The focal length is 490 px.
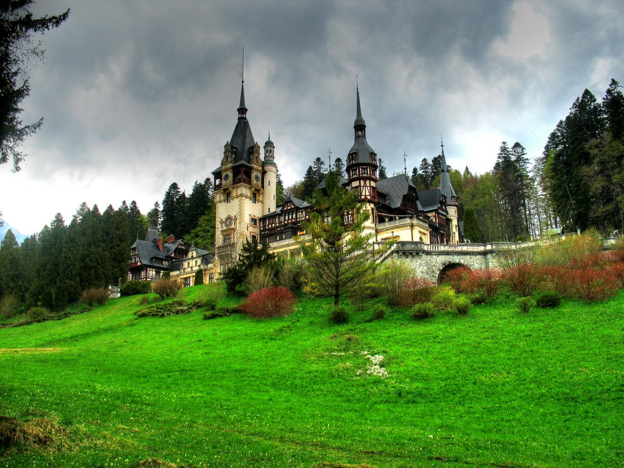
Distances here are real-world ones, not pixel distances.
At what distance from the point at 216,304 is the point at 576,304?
26586 mm

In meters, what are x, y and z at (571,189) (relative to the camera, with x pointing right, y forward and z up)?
(28.69, 54.34, 4.92)

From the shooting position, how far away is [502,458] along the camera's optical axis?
12.0 metres

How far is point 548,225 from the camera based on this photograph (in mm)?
70812

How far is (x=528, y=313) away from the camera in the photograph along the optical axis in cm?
2764

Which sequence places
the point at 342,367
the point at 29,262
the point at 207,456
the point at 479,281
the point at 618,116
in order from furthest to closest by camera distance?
the point at 29,262 > the point at 618,116 > the point at 479,281 > the point at 342,367 > the point at 207,456

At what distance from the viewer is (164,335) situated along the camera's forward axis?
32.7 meters

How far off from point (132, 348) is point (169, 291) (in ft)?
69.2

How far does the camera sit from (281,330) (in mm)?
30438

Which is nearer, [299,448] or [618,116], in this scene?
[299,448]

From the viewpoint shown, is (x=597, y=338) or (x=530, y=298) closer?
(x=597, y=338)

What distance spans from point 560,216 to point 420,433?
4922cm

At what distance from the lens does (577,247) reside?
36344 millimetres

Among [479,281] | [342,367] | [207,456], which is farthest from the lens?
[479,281]

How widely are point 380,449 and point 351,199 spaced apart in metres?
24.4

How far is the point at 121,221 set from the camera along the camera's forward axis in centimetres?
5975

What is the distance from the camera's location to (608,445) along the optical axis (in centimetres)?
1280

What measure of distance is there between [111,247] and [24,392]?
4334 cm

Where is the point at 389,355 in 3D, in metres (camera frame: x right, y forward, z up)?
(3.63, 23.06, -5.70)

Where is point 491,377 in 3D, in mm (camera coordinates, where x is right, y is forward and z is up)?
(7008, 19156, -5588)

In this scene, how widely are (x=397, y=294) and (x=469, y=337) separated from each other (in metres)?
9.01

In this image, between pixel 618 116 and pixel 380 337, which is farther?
pixel 618 116

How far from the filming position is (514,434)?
1404 cm
